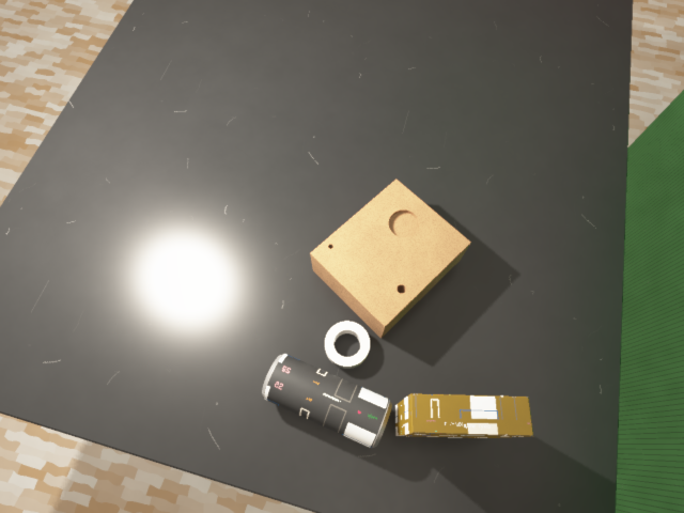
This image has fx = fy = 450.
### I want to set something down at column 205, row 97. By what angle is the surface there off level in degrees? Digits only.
0

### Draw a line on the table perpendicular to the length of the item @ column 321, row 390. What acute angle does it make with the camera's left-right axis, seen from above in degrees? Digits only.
66

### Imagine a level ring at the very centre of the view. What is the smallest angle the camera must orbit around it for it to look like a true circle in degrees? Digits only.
23

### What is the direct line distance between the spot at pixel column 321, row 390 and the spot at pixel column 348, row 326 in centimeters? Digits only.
8.8

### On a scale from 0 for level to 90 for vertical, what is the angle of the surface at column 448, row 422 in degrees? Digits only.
0

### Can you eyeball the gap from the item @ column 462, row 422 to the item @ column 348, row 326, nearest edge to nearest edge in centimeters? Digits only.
6.0

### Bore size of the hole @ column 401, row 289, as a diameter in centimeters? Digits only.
1.1

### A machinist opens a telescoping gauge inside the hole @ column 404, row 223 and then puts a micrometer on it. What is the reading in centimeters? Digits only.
3.8

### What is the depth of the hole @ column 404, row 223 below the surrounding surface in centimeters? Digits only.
0.6

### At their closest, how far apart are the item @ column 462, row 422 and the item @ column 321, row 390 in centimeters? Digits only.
0.6

